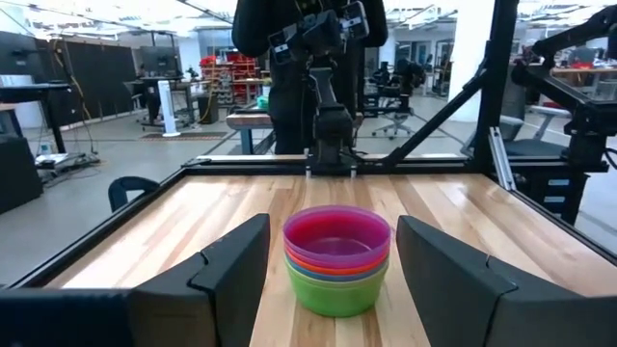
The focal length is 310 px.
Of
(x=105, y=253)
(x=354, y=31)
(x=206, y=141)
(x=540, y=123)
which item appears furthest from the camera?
(x=206, y=141)

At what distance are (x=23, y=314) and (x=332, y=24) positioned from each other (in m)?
0.59

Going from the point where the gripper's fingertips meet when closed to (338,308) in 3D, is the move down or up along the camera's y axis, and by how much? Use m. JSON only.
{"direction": "down", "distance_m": 0.118}

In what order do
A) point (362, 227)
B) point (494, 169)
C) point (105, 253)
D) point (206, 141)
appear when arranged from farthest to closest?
point (206, 141), point (494, 169), point (105, 253), point (362, 227)

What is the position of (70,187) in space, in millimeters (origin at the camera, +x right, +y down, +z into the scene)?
(-2462, 114, 3173)

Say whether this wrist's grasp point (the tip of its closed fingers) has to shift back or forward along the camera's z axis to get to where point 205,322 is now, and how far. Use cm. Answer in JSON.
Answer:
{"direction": "back", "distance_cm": 5.3}

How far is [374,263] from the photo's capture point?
1.016 feet

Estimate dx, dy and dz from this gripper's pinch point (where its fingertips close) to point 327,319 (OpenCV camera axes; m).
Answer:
(0.007, 0.131, 0.217)

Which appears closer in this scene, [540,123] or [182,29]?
[540,123]

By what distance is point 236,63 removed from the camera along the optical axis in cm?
540.1

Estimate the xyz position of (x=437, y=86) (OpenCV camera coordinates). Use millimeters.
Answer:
(2047, -1457, 5028)

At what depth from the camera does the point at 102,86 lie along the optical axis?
4824mm

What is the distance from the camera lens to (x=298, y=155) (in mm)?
894

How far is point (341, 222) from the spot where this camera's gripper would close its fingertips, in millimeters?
290

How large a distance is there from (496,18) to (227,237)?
2.493 feet

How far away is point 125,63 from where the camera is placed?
204.87 inches

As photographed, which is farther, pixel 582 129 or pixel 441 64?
pixel 441 64

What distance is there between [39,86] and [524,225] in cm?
447.0

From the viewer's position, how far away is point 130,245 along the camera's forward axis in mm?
474

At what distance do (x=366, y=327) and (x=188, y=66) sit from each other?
592.9cm

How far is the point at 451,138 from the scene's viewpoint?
4458 millimetres

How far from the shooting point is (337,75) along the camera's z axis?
796mm

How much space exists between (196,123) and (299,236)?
5.92 m

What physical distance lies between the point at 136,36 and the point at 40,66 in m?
1.96

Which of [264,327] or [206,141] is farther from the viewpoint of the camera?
[206,141]

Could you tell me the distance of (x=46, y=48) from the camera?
3543mm

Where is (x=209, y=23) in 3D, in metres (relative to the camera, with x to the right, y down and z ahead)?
(-1.694, -2.564, 5.207)
